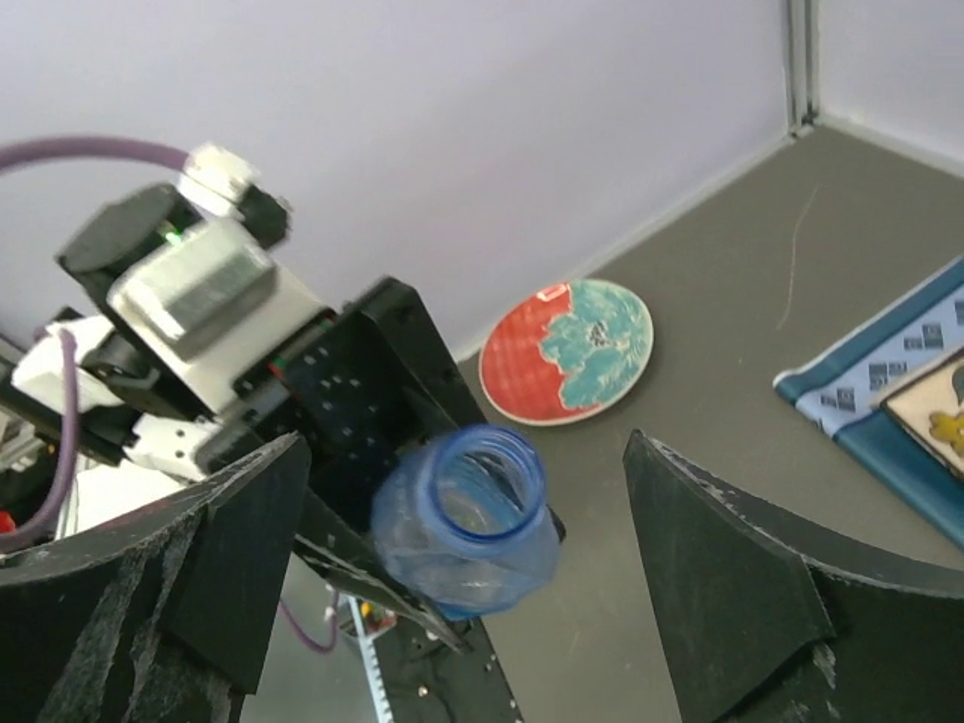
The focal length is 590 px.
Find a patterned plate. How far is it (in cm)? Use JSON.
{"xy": [570, 350], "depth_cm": 72.7}
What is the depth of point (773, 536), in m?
0.09
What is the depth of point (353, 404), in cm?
24.2
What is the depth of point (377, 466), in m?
0.26
